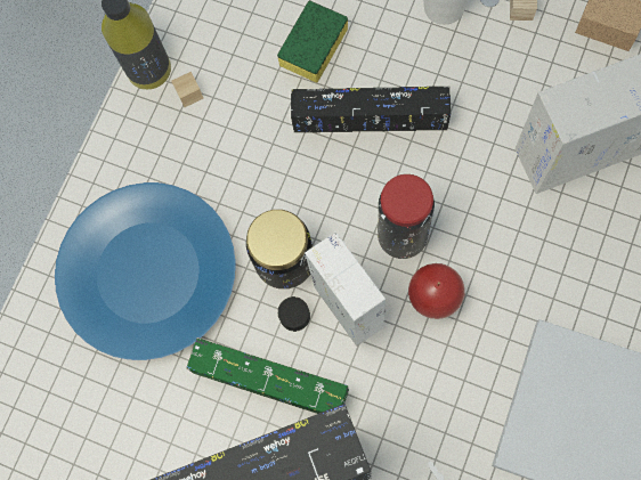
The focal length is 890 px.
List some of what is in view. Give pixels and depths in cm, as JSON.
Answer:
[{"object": "jar", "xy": [280, 249], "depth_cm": 98.2}, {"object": "box", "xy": [346, 289], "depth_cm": 90.2}, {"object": "sponge", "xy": [313, 41], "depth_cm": 112.8}]

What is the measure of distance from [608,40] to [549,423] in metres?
0.487

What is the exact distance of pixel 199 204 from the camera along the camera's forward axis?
1.088 meters

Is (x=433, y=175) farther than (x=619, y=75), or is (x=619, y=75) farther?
(x=433, y=175)

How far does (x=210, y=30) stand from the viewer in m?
1.175

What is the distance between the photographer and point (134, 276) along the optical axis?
1.082 meters

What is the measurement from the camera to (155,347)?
1.044 m

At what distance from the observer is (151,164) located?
3.695ft

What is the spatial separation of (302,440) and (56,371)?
0.442 m

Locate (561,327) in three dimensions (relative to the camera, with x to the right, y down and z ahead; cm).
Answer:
(27.5, 10.0, 101.6)

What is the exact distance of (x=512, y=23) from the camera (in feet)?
3.782

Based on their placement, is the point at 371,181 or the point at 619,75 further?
the point at 371,181

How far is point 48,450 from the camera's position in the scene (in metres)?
1.033

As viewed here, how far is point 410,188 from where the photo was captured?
0.947 m

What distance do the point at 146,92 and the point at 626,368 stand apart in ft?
2.226

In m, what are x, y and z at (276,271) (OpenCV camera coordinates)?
(-0.049, 0.036, 0.993)

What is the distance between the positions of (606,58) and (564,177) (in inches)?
7.25
